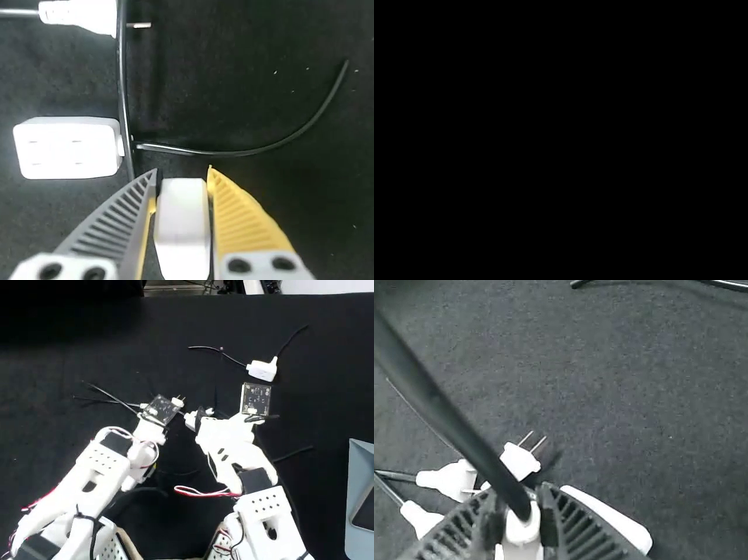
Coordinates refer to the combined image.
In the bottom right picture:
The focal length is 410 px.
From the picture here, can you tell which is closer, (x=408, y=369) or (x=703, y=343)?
(x=408, y=369)

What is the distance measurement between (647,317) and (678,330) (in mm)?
22

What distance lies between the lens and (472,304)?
1.037 ft

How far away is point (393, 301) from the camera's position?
1.164ft

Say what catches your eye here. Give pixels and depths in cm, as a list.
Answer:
- loose pronged plug [523,453]: 21.9 cm
- white plug [517,548]: 12.0 cm

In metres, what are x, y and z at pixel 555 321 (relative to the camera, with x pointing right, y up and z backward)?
(-0.004, 0.066, -0.279)

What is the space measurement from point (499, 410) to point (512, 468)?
0.175ft

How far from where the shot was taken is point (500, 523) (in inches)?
4.65

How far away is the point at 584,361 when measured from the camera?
10.03 inches

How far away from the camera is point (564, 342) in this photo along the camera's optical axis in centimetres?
26.8

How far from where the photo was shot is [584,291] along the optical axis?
28.3cm

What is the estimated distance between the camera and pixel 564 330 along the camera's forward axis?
27.3 centimetres

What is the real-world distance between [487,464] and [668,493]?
0.415ft

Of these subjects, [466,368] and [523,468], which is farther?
[466,368]

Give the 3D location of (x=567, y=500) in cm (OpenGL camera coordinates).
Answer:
(0.2, -2.4, -12.1)

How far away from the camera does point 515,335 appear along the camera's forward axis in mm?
285

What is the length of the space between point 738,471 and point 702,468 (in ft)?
0.052

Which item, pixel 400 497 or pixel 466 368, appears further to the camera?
pixel 466 368
